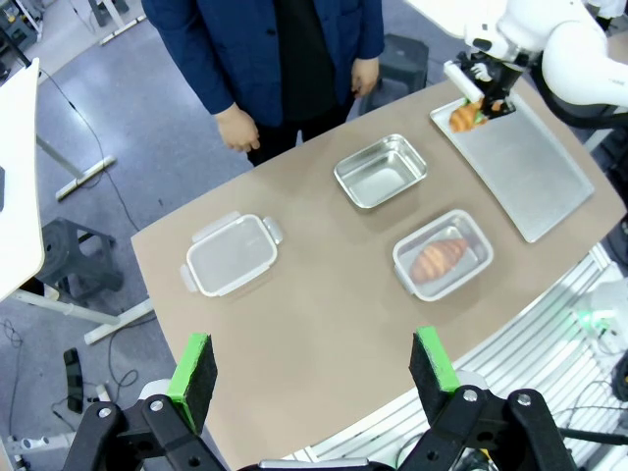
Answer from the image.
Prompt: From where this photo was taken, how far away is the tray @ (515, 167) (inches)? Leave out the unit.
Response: 30.8

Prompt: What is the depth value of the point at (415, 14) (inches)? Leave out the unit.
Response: 87.7

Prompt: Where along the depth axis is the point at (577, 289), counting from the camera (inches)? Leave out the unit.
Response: 31.6

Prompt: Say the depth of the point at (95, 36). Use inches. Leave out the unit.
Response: 99.2

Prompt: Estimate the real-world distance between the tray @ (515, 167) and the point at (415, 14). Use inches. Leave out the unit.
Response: 83.2

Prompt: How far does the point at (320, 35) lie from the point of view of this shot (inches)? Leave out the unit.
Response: 25.1

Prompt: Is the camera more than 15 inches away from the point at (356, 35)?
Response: yep

